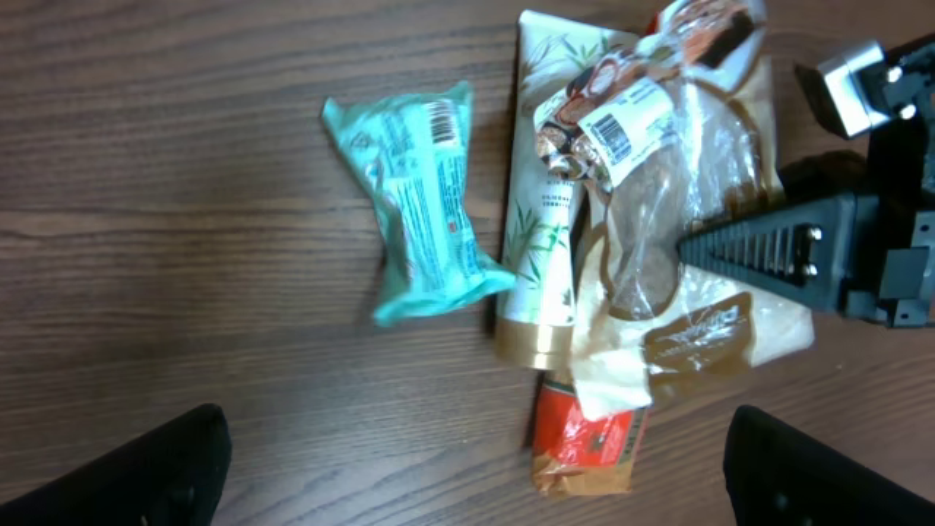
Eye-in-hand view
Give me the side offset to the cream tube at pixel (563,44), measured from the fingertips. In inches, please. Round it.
2 in to the right
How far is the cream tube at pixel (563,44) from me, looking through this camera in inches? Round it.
roughly 11 in
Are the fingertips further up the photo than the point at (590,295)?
no
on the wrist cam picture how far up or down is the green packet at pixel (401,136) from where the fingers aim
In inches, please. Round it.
1 in up
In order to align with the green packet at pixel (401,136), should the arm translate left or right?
left
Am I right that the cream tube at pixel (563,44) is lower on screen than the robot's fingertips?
no
